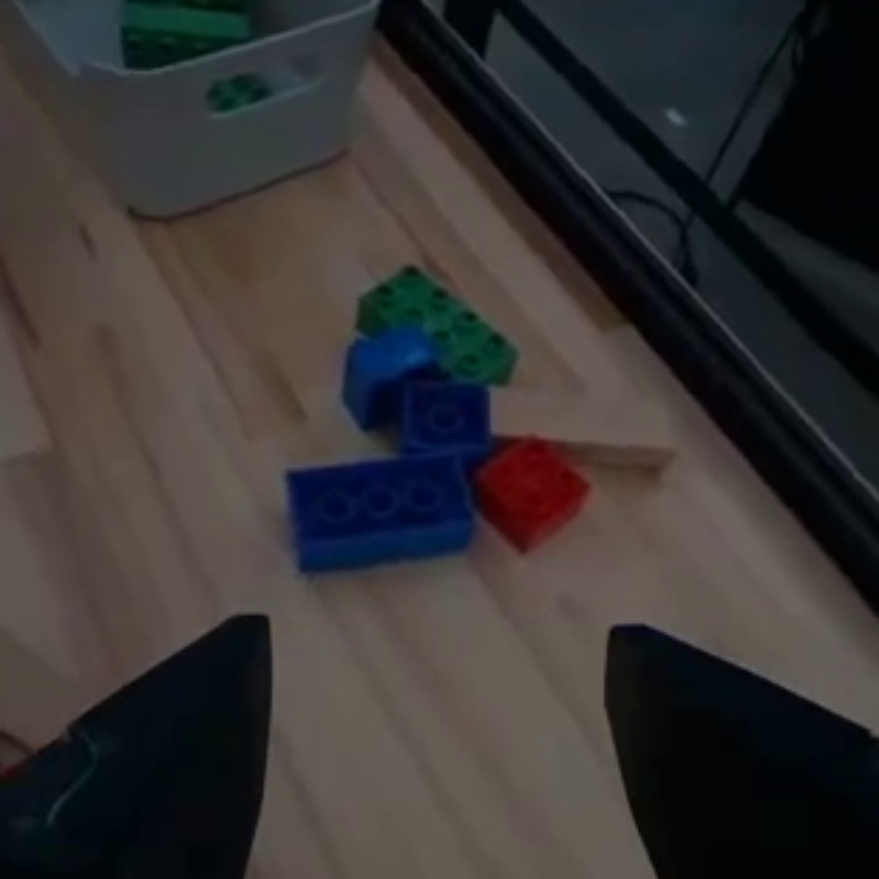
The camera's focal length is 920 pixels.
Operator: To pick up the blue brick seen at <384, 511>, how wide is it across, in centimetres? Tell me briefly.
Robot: About 3.7cm.
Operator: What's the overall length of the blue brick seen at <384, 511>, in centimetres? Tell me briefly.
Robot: Around 6.5cm long.
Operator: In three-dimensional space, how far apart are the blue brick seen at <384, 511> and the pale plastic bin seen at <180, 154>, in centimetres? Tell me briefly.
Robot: approx 18.7cm
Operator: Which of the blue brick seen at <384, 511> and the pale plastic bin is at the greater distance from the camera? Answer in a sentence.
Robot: The pale plastic bin is further away.
